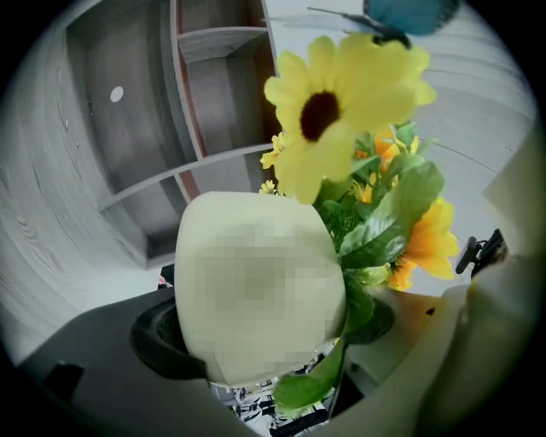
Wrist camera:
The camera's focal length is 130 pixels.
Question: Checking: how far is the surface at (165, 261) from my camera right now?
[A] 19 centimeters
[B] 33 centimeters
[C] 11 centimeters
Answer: B

